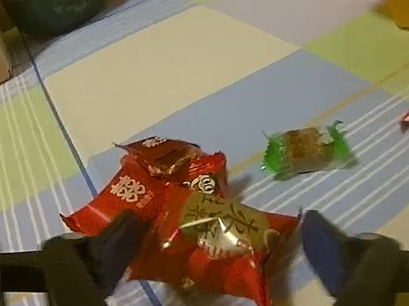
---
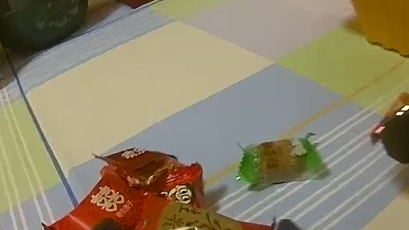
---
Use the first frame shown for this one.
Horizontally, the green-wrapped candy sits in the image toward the right.
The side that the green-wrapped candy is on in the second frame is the right.
